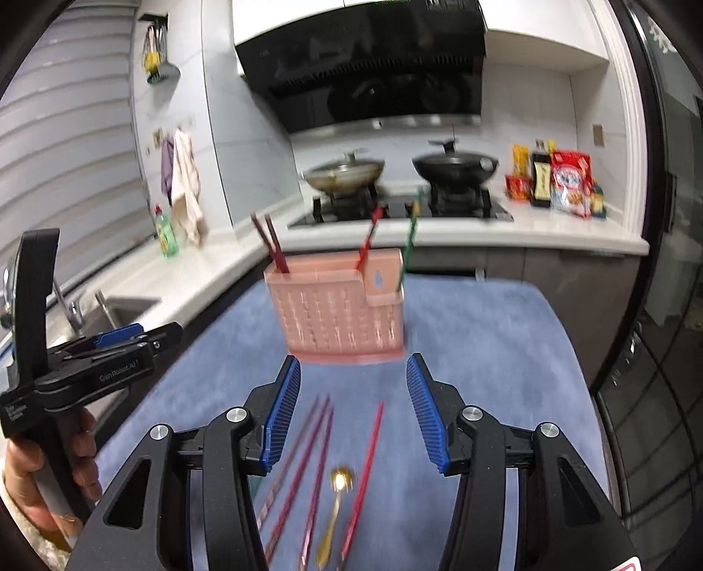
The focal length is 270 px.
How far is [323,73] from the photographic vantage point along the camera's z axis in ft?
2.548

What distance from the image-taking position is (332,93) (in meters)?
0.903

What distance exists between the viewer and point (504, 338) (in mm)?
391

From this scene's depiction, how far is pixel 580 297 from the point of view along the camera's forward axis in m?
0.668

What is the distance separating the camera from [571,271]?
641mm

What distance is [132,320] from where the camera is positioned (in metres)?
0.550

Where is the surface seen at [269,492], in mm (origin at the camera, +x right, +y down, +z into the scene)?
(-92, 215, 231)

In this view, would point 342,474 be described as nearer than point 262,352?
Yes

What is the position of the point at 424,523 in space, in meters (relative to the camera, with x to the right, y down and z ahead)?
(0.068, 0.220, 0.187)

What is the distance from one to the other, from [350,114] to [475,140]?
57.2cm

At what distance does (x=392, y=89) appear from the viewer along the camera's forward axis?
2.820ft

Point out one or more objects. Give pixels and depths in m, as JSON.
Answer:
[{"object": "dark bottle", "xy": [541, 178], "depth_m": 0.764}, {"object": "black range hood", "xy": [364, 61], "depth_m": 0.696}, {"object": "black hob", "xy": [395, 210], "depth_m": 0.924}]

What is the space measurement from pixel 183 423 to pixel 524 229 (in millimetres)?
885

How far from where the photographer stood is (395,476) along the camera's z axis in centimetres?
24.0

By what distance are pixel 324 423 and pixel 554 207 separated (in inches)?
41.73

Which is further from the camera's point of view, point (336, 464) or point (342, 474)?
point (336, 464)

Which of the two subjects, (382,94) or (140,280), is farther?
(382,94)

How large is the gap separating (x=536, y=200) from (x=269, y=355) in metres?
1.027
